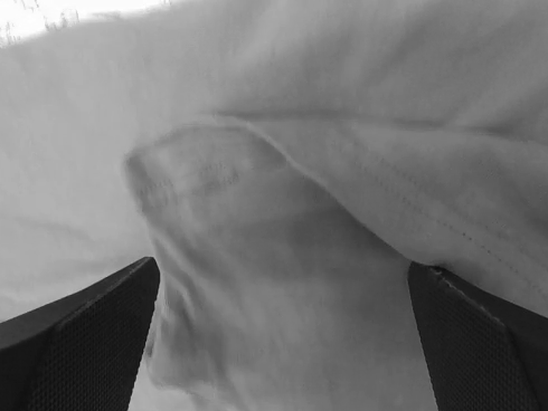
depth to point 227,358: 0.192 m.
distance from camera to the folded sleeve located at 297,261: 0.170 m.
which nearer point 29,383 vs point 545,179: Point 29,383.
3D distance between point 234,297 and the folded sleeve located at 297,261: 0.034 m.
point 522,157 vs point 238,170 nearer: Point 522,157.
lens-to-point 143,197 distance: 0.188 m.
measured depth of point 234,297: 0.184 m.
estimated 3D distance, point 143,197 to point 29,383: 0.118 m.
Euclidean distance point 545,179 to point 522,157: 0.010 m.
